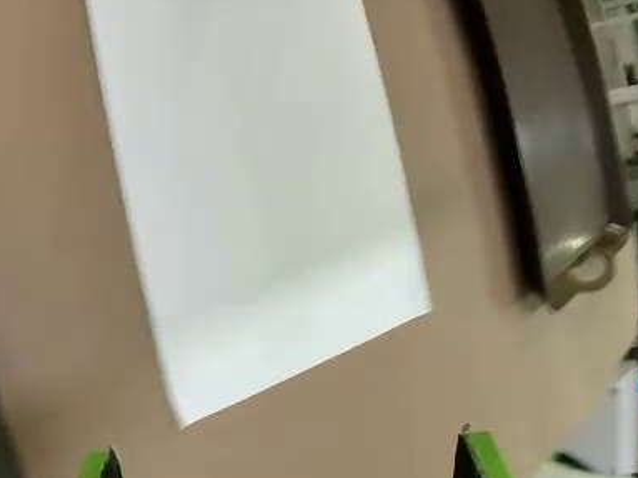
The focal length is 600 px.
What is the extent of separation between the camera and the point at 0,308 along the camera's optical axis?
0.23 m

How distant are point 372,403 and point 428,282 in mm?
103

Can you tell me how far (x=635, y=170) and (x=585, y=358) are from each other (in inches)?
69.80

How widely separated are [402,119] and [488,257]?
149 mm

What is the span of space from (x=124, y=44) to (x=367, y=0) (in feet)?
0.68

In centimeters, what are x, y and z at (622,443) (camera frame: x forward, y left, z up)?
(188.1, -110.1, -70.4)

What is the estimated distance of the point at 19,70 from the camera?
245 millimetres

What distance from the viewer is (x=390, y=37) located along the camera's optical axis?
43.4cm

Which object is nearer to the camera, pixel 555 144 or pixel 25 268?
pixel 25 268

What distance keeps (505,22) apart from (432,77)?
159 mm

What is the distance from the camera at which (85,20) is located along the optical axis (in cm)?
27.1

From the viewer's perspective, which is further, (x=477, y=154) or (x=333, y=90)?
(x=477, y=154)

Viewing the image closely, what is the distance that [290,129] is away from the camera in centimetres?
35.5

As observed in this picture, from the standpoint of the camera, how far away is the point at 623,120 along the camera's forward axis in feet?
9.81

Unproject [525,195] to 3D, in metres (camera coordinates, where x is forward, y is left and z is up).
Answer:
(0.504, -0.180, 0.039)

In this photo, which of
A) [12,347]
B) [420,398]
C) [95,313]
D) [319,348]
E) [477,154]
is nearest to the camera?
[12,347]

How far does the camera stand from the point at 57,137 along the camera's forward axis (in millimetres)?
257

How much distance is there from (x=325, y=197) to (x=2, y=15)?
0.21 metres

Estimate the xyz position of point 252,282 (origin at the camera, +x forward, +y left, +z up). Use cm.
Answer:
(32.6, 3.6, -2.4)

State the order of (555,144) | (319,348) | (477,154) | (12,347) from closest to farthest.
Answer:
(12,347)
(319,348)
(477,154)
(555,144)

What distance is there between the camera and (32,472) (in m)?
0.23

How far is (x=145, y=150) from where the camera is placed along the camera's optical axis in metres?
0.29
